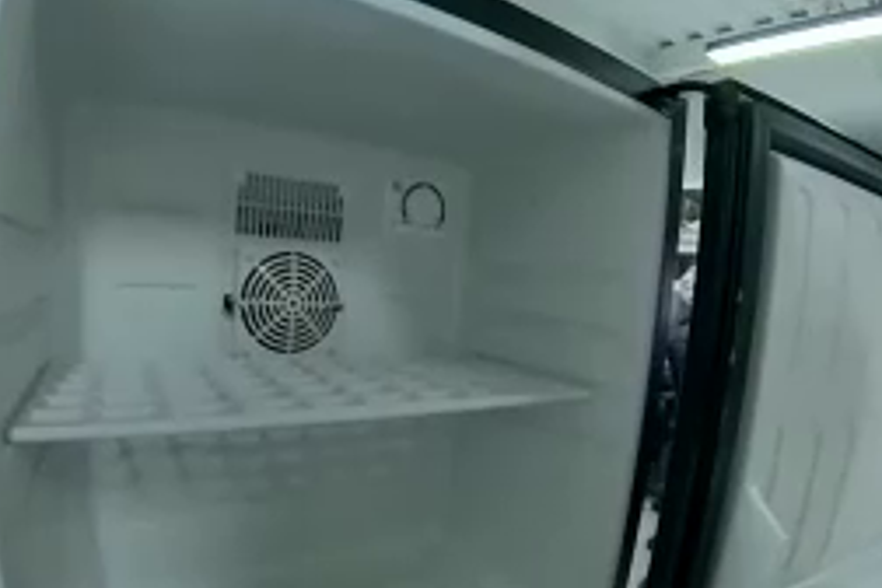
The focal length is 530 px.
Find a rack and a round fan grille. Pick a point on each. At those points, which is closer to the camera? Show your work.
Rack: pixel (71, 404), depth ~ 22.9 cm
Round fan grille: pixel (292, 299), depth ~ 40.7 cm
Comparison: 22.9 < 40.7
Answer: rack
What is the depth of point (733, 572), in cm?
33.5
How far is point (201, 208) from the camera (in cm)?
37.0
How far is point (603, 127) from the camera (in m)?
0.351
